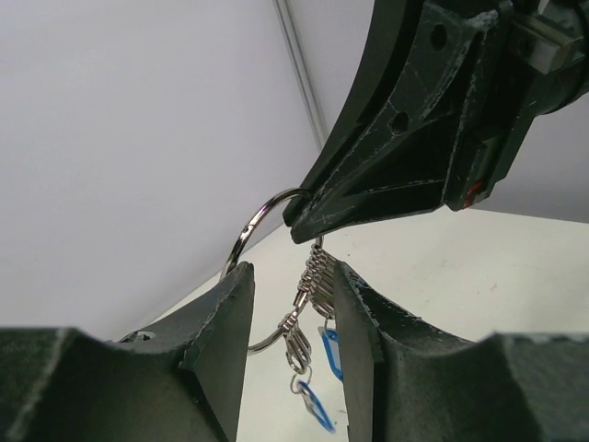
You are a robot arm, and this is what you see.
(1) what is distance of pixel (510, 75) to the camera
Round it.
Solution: Its depth is about 0.13 m.
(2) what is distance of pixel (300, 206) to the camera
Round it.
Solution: Its depth is about 0.18 m.
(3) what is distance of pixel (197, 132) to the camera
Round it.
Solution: Its depth is about 0.78 m.
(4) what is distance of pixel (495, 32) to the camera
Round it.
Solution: Its depth is about 0.11 m.
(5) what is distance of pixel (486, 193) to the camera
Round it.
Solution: Its depth is about 0.18 m.
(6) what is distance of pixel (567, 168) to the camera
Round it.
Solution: Its depth is about 0.63 m.
